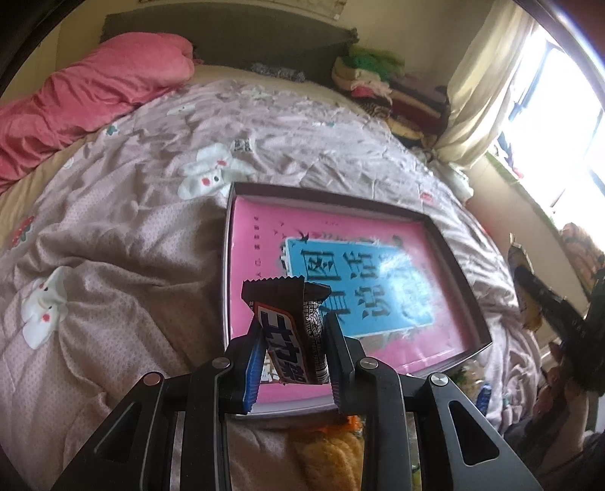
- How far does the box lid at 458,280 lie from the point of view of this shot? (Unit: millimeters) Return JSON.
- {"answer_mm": 271}
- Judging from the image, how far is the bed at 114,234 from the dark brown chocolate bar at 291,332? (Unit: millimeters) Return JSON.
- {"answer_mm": 174}
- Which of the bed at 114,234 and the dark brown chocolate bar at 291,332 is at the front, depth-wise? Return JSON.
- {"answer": "dark brown chocolate bar"}
